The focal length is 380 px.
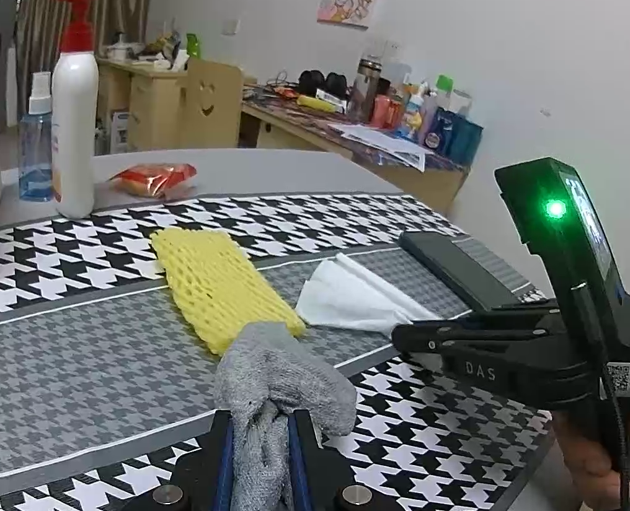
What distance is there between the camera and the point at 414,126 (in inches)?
44.79

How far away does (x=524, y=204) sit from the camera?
0.143 m

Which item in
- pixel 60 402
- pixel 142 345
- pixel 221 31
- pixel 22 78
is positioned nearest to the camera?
pixel 60 402

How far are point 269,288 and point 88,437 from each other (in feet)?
0.485

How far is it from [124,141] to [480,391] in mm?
2567

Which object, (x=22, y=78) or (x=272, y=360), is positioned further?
(x=22, y=78)

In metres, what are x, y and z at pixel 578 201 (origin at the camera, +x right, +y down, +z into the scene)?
(0.111, -0.028, 0.132)

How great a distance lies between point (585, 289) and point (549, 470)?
0.151m

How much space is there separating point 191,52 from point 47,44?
154.4cm

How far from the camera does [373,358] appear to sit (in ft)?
0.786

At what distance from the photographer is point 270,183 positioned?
461mm

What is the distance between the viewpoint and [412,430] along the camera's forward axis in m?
0.196

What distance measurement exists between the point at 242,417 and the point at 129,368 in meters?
0.103

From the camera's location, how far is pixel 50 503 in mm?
101

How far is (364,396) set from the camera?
20.9 cm

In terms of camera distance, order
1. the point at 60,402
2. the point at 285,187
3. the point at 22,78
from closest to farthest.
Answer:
the point at 60,402 → the point at 285,187 → the point at 22,78

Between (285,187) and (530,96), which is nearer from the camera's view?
(285,187)

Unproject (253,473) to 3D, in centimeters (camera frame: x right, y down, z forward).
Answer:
(-1.6, 6.0, 9.2)

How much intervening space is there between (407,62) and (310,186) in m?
1.030

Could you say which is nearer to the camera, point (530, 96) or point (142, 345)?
point (142, 345)

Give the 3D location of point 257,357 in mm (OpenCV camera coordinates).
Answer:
(-19, 35, 126)

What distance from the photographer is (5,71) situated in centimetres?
230.3

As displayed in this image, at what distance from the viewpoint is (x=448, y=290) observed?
13.92 inches
